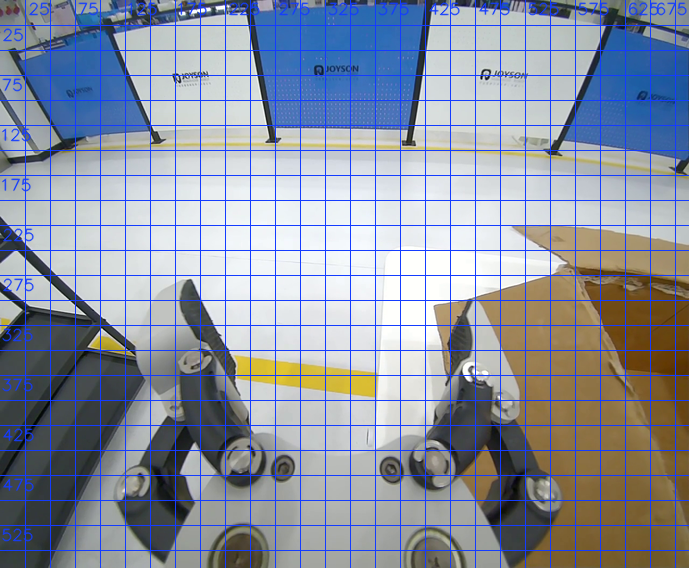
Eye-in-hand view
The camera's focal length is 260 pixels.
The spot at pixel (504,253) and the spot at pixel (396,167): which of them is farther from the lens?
spot at pixel (396,167)

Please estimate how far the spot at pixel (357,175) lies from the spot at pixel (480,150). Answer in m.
1.39

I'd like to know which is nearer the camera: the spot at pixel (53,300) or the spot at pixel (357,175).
spot at pixel (53,300)

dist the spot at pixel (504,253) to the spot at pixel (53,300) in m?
2.60

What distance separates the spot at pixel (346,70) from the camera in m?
2.26

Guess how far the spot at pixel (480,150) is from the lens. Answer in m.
2.53

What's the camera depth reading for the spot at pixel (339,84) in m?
2.35

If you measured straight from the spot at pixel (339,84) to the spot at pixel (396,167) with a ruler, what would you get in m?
0.98

